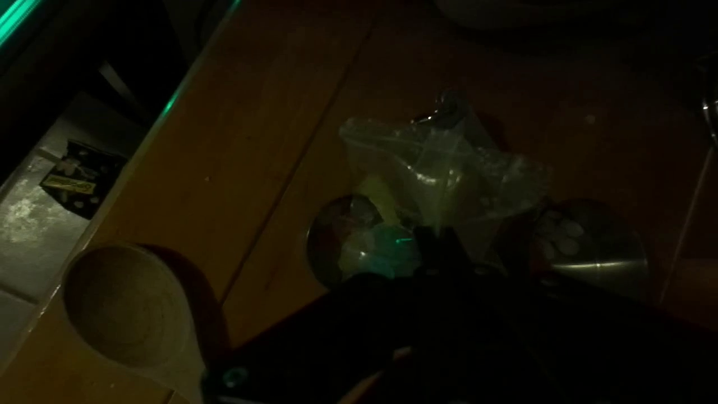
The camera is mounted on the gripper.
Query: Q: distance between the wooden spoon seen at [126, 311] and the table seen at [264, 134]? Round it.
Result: 0.13 metres or so.
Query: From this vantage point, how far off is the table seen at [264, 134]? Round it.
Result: 0.26 metres or so.
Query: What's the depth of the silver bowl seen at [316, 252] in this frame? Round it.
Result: The silver bowl seen at [316, 252] sits about 0.24 metres away.
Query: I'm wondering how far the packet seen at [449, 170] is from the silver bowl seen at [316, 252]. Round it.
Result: ~0.10 metres
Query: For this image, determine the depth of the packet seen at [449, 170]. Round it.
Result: 0.17 metres, roughly.
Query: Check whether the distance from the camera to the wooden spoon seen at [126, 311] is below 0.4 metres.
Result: Yes.
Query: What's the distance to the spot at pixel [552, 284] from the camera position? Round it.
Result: Close to 0.12 metres.
